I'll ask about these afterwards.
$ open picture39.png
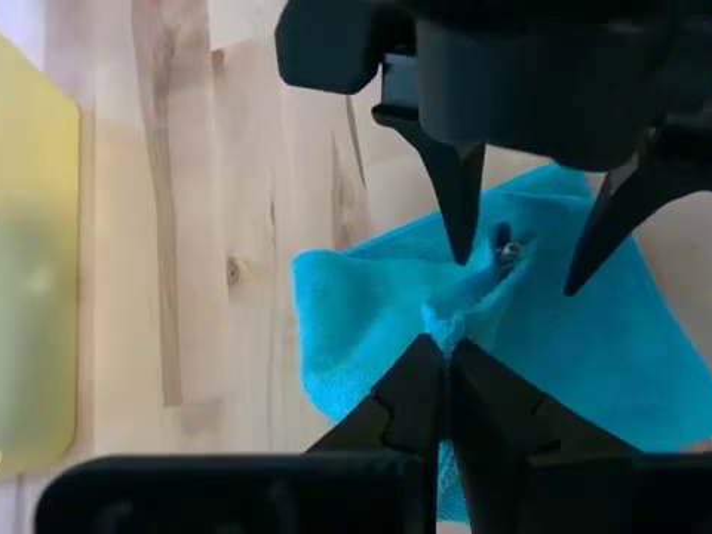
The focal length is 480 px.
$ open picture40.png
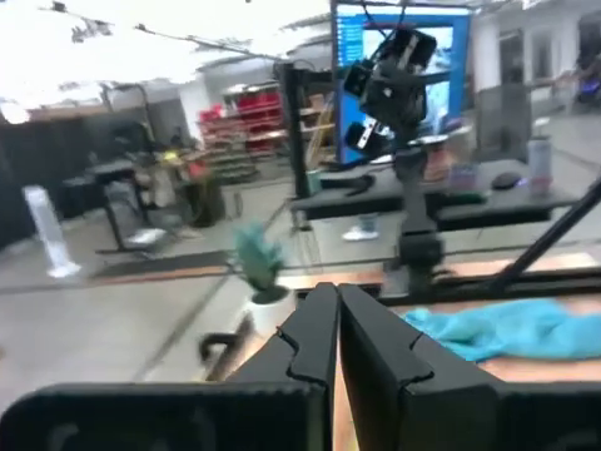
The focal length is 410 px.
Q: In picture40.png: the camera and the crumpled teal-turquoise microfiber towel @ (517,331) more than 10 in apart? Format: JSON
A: {"answer": true}
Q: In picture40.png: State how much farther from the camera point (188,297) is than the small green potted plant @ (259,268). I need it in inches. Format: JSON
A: {"answer_in": 77.9}
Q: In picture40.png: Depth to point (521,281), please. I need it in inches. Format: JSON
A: {"answer_in": 26.7}
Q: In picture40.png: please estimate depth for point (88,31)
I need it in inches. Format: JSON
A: {"answer_in": 151.4}
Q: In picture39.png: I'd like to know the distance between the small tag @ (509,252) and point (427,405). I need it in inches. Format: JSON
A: {"answer_in": 6.2}
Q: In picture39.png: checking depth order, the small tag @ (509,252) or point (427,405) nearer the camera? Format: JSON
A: {"answer": "point (427,405)"}
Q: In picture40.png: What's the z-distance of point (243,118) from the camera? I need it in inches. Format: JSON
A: {"answer_in": 171.9}
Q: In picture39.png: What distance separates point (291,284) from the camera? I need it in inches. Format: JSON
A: {"answer_in": 10.5}
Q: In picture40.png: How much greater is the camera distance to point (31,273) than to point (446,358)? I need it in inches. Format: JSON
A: {"answer_in": 142.1}
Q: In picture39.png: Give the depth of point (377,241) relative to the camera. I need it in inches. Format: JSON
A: {"answer_in": 9.7}
